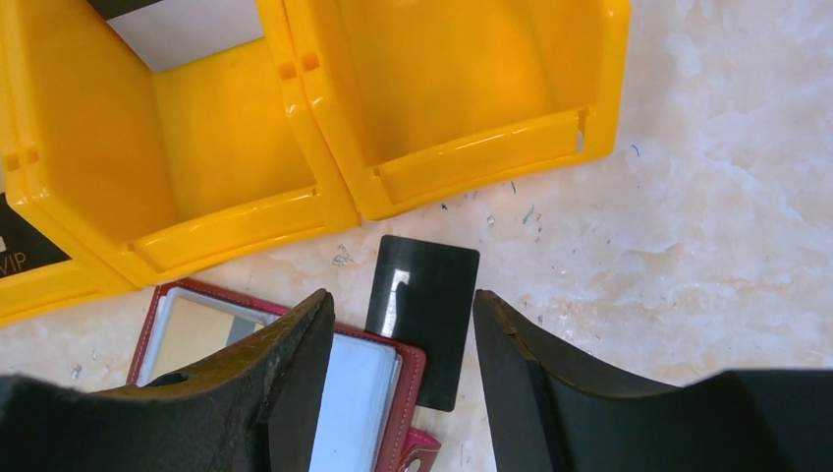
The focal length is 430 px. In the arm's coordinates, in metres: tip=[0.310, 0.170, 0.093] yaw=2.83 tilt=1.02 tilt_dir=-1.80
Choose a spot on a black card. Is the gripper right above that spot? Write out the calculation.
Black card: pixel (426, 270)
Going straight down, the gripper lands at: (426, 298)
Offset right in the picture ≈ 0.000 m
Offset up in the picture ≈ 0.015 m
Picture right, in the arm's axes = (cos(yaw), sin(yaw)) = (cos(2.83), sin(2.83)) = (-0.952, 0.307)
Picture up, in the arm's axes = (-sin(yaw), cos(yaw)) = (-0.307, -0.952)
Move = offset right × picture right + offset up × picture up = 0.000 × (-0.952, 0.307) + 0.015 × (-0.307, -0.952) = (-0.005, -0.014) m
New position = tip + move = (0.310, 0.170) + (-0.005, -0.014) = (0.305, 0.156) m
Length of the move = √((-0.005)² + (-0.014)²) = 0.015 m
Lined up (within 0.02 m)? 0.015 < 0.02, so yes
